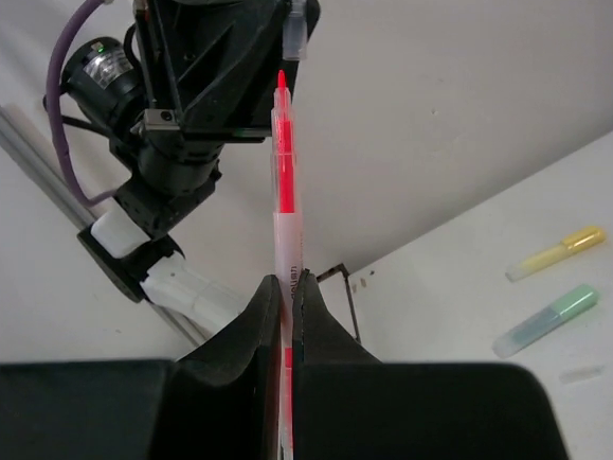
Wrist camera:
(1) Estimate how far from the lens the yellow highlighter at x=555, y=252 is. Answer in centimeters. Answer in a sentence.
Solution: From the viewpoint of this photo, the yellow highlighter at x=555, y=252 is 51.3 cm away.
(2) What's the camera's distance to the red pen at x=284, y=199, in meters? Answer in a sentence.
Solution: The red pen at x=284, y=199 has a depth from the camera of 0.133 m.
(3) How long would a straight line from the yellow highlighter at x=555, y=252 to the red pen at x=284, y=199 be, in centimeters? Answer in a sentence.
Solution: Taking depth into account, the yellow highlighter at x=555, y=252 and the red pen at x=284, y=199 are 49.4 cm apart.
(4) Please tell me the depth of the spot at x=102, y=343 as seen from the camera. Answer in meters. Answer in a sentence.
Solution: Along the camera's viewing axis, the spot at x=102, y=343 is 0.899 m out.
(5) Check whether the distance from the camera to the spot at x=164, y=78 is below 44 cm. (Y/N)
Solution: Y.
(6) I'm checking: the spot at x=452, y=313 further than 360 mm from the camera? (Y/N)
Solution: Y.
